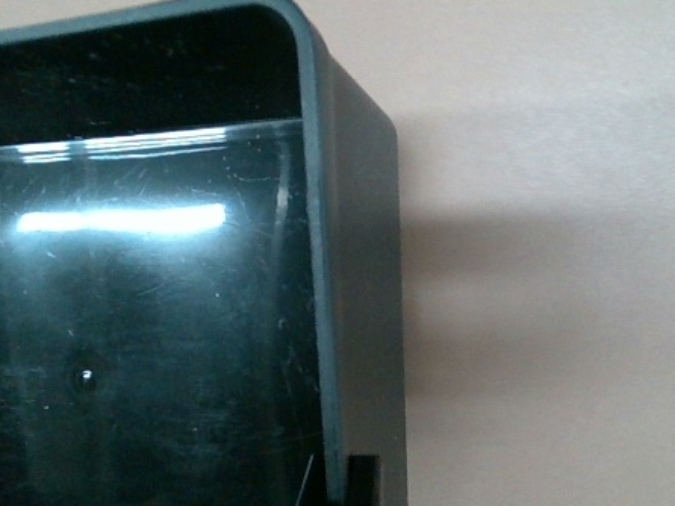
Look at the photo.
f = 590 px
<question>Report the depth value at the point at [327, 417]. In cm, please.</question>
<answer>Around 13.1 centimetres.</answer>
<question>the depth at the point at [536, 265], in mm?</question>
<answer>Around 264 millimetres.</answer>
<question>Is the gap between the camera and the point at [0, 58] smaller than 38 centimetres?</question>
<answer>Yes.</answer>
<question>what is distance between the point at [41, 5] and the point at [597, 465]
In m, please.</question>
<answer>Around 0.371 metres.</answer>
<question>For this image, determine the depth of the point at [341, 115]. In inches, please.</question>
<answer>Around 5.4 inches.</answer>
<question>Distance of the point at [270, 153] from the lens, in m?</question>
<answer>Around 0.231 metres.</answer>
